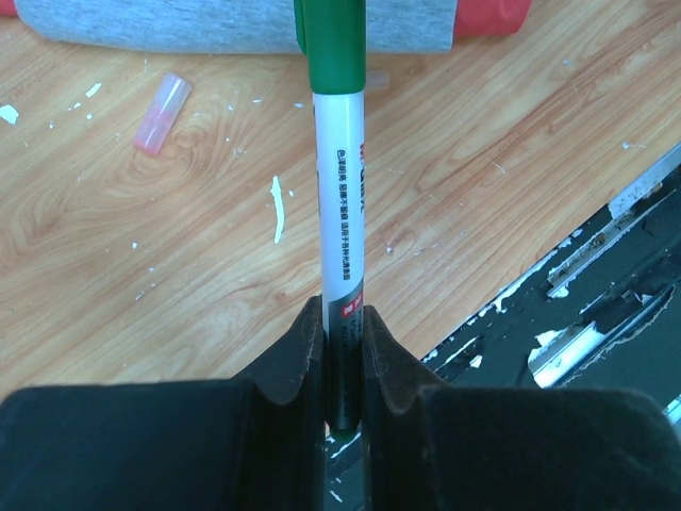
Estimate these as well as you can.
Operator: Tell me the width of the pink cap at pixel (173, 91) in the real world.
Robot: 0.012 meters or so.
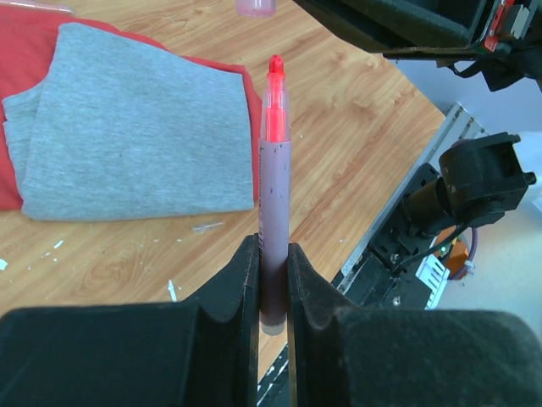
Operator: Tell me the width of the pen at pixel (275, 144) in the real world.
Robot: 0.010 meters or so.
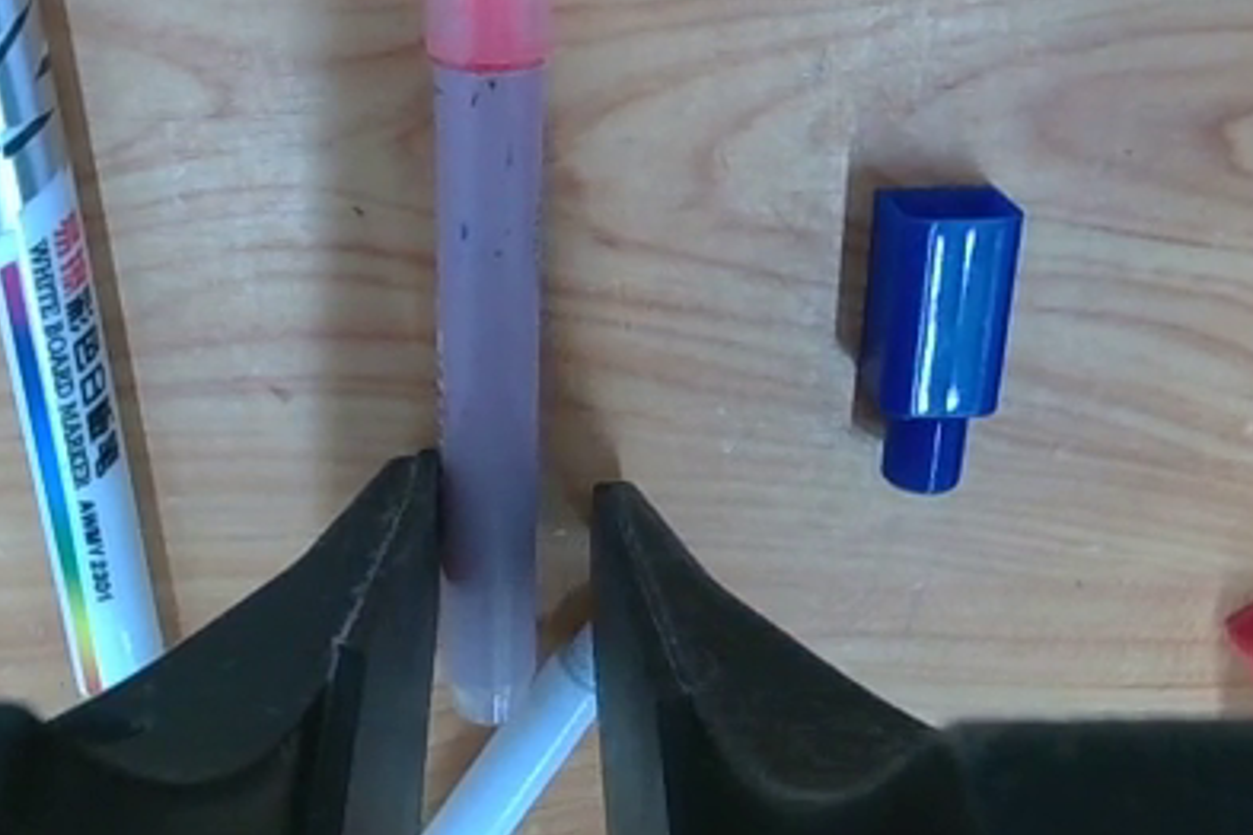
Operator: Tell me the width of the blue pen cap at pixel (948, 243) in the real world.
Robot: 0.014 meters or so.
